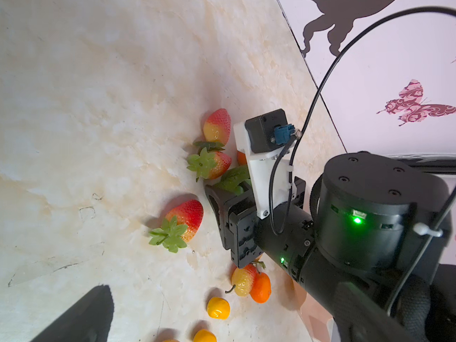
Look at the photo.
- required lateral move for the strawberry located at [207, 163]: left
- jaw tips to the strawberry located at [207, 163] forward along the tool axis (centimetres): 18.9
